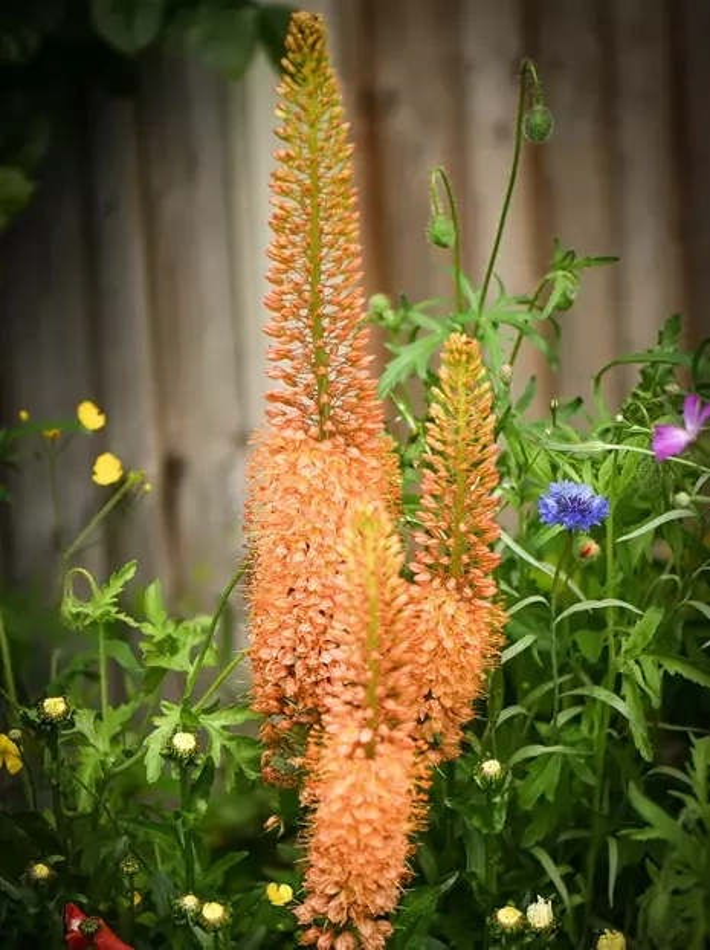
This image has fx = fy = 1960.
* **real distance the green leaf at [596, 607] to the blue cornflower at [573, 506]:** 6.7 cm
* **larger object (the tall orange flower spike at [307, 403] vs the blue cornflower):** the tall orange flower spike
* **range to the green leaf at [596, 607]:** 116.5 cm
